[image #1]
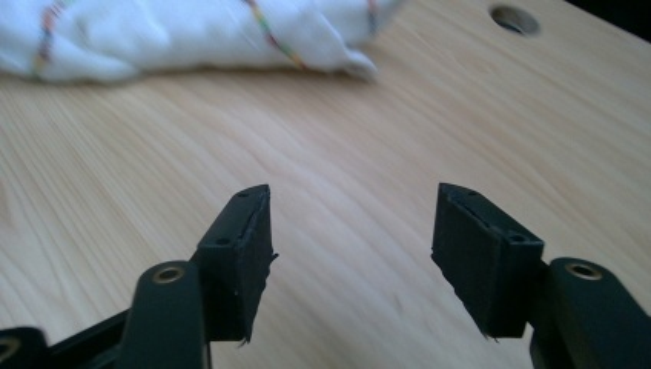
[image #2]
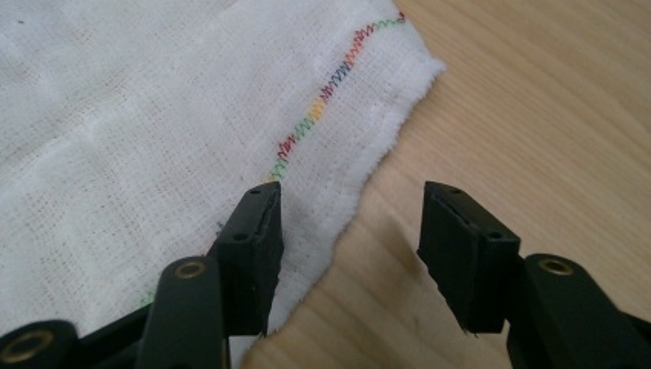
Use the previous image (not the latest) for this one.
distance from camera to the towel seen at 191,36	20.5 centimeters
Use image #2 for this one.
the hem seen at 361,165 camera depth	13.5 centimeters
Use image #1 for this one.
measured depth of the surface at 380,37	27.0 centimeters
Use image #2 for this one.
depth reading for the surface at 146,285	9.5 centimeters
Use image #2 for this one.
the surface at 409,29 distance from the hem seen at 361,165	6.8 centimeters
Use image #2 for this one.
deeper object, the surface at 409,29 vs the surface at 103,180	the surface at 409,29
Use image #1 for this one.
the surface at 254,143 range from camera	19.6 centimeters
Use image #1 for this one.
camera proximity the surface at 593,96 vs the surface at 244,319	the surface at 244,319
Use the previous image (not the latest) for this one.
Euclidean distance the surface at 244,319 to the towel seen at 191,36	19.2 centimeters
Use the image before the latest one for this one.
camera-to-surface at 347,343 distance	14.5 centimeters
